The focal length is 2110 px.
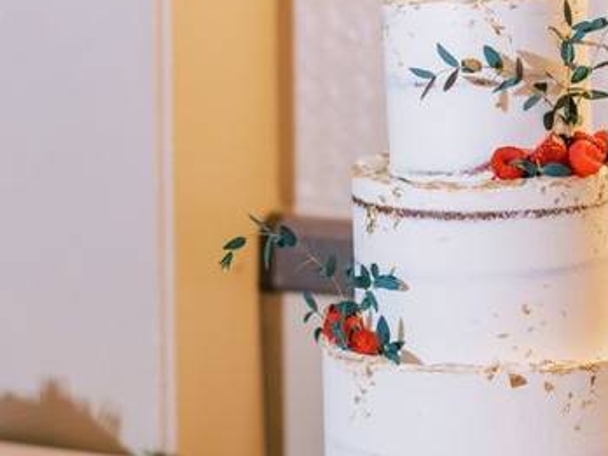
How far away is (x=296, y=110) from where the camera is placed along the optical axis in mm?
2314

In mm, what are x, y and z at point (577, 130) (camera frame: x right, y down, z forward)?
(197, -71, 1516)

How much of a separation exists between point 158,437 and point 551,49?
0.80m

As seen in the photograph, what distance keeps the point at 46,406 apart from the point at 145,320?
0.16 meters

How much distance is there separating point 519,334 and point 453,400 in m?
0.07

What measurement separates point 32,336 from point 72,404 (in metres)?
0.08

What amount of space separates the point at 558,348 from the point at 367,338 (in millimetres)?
138

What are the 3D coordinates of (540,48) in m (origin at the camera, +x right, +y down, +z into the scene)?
(0.17, -0.13, 1.51)

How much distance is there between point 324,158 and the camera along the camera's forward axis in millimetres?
2307

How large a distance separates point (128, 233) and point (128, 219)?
0.01 meters

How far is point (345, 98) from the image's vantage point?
2285mm

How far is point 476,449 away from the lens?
1496 mm

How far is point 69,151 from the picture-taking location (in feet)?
7.01

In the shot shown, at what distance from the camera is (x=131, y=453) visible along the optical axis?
217 cm

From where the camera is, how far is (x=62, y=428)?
2.20m

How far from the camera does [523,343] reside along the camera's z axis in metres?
1.50

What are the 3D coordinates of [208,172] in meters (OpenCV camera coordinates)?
(-0.10, -0.06, 2.19)

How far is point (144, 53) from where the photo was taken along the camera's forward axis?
2088mm
